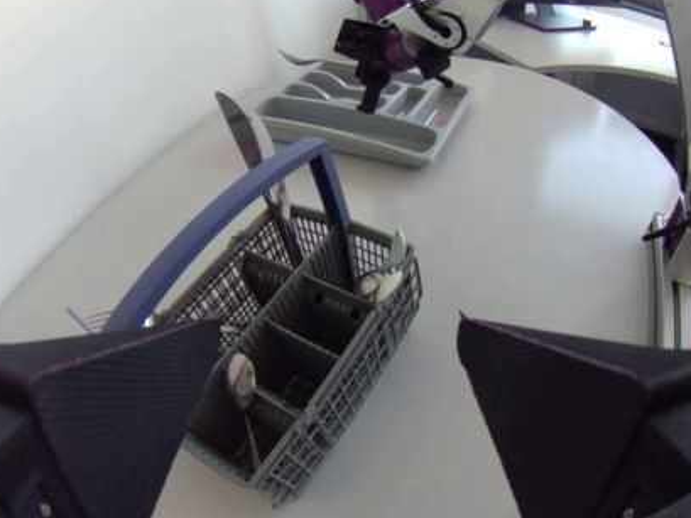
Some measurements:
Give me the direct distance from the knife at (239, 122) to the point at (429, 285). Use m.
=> 0.264
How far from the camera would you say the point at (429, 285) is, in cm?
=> 42.1
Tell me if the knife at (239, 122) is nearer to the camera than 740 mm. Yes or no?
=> Yes
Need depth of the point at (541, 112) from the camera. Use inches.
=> 25.4
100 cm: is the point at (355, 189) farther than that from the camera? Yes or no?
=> No
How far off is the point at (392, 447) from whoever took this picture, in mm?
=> 308
